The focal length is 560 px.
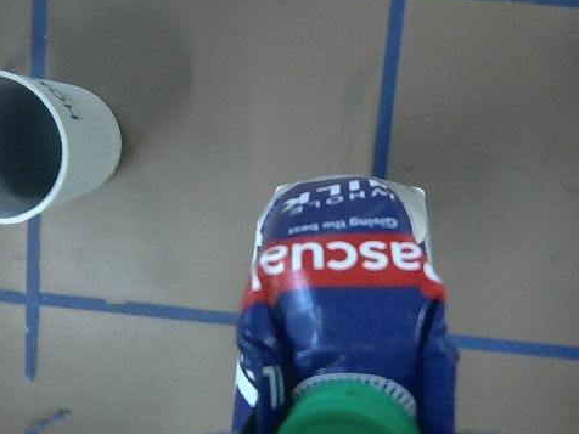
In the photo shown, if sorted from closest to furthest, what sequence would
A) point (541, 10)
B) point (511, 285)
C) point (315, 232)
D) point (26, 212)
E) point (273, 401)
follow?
point (273, 401)
point (315, 232)
point (26, 212)
point (541, 10)
point (511, 285)

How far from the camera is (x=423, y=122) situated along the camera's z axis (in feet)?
1.247

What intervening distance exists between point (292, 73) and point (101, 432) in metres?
0.304

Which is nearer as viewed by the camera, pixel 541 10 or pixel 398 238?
pixel 398 238

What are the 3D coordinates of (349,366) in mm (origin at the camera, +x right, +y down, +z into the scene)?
(13, 33, 124)

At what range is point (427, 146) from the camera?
15.08 inches

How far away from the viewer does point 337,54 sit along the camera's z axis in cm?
37.5

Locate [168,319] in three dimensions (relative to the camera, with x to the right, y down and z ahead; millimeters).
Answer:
(-89, 75, 416)

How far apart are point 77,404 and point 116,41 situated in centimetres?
27.0

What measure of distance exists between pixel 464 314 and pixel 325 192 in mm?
276

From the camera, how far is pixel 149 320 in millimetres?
417

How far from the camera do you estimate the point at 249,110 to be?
38.6 cm

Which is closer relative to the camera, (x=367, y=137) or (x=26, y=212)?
(x=26, y=212)

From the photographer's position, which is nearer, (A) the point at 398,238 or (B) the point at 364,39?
(A) the point at 398,238

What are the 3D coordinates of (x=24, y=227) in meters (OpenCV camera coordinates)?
(-0.193, 0.008, 0.411)

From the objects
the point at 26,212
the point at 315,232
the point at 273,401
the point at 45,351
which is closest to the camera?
the point at 273,401

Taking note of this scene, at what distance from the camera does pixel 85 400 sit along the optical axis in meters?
0.431

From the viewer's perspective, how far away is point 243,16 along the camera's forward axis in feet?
1.229

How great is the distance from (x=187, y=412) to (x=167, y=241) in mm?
132

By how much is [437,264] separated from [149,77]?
0.240m

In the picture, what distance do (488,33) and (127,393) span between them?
36.4 cm

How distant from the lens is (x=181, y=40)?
1.247ft

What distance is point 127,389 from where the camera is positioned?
0.427 metres
